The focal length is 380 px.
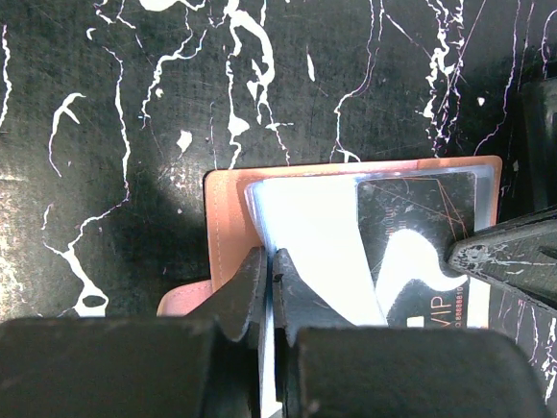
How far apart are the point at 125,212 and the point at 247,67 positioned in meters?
0.070

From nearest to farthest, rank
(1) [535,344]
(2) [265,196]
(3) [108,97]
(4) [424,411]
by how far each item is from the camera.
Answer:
1. (4) [424,411]
2. (3) [108,97]
3. (2) [265,196]
4. (1) [535,344]

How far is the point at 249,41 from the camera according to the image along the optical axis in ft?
0.459

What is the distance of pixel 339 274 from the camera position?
6.68 inches

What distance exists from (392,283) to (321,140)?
79 mm

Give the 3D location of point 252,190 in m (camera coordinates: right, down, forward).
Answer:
(-0.010, -0.007, 0.146)

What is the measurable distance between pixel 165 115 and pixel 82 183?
0.119 feet

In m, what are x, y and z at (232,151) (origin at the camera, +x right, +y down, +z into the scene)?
(-0.018, -0.022, 0.144)

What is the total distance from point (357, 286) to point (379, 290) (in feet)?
0.044

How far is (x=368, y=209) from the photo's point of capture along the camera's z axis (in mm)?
171

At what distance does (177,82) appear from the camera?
131 millimetres

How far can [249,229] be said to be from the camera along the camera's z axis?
0.149m

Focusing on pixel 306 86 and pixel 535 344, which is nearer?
pixel 306 86

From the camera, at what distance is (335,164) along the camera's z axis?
16.4 centimetres

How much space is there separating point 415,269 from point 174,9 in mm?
155

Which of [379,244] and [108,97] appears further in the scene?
[379,244]

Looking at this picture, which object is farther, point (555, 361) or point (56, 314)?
point (555, 361)

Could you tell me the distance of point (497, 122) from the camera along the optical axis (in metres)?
0.203

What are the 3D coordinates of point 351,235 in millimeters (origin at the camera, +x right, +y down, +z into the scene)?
(33, 12, 169)

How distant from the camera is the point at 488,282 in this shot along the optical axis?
0.561 ft

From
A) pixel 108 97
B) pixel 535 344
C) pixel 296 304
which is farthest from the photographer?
pixel 535 344

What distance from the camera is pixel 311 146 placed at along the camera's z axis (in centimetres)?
15.8

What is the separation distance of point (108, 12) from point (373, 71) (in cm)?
10.7
